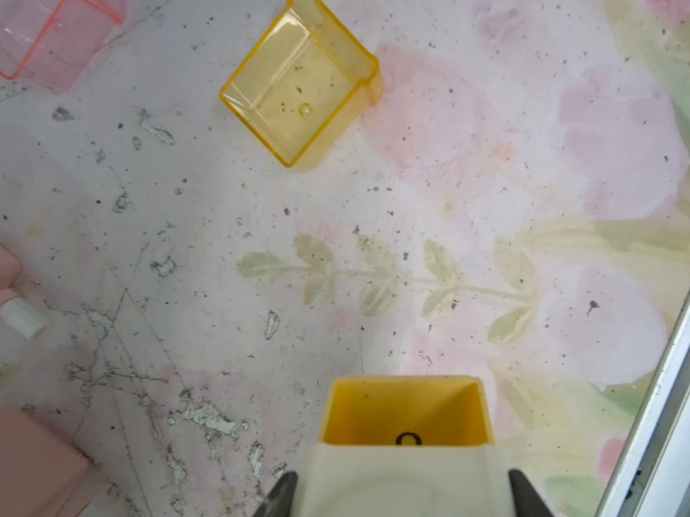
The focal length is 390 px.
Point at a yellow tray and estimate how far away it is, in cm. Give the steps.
Position in the image: (307, 79)
Opposite edges: (260, 39), (348, 125)
Size in pixels = sqrt((348 - 260)**2 + (125 - 39)**2) = 123 px
Real size ~ 5.9 cm
Depth = focal length * real size / size in pixels = 390 * 5.9 / 123 = 18.7 cm
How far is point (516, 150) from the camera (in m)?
0.200
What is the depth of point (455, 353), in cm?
21.1
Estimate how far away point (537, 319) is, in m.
0.209
